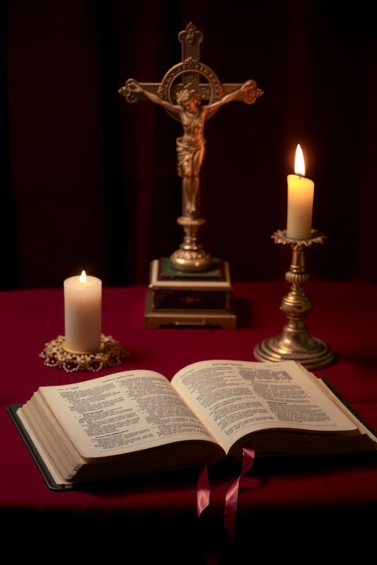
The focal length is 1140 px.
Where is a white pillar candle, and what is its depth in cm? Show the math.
Position in the image: (299, 201)
Edges: (299, 146), (299, 239)
Size in the image = 239 - 146 = 93 px
True size ≈ 9.9 cm
Depth = focal length * true size / size in the image = 1140 * 9.9 / 93 = 121.4 cm
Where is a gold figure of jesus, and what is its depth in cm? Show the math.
Position in the image: (191, 134)
Edges: (190, 84), (191, 216)
Size in the image = sqrt((191 - 190)^2 + (216 - 84)^2) = 132 px
True size ≈ 16.0 cm
Depth = focal length * true size / size in the image = 1140 * 16.0 / 132 = 138.2 cm
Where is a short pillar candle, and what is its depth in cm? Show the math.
Position in the image: (82, 313)
Edges: (82, 271), (83, 352)
Size in the image = sqrt((83 - 82)^2 + (352 - 271)^2) = 81 px
True size ≈ 9.0 cm
Depth = focal length * true size / size in the image = 1140 * 9.0 / 81 = 126.7 cm
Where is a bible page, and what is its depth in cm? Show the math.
Position in the image: (257, 398)
Edges: (175, 387), (356, 426)
Size in the image = sqrt((356 - 175)^2 + (426 - 387)^2) = 185 px
True size ≈ 18.3 cm
Depth = focal length * true size / size in the image = 1140 * 18.3 / 185 = 112.8 cm
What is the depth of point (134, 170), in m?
1.696
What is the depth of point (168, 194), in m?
1.710
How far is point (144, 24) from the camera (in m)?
1.619
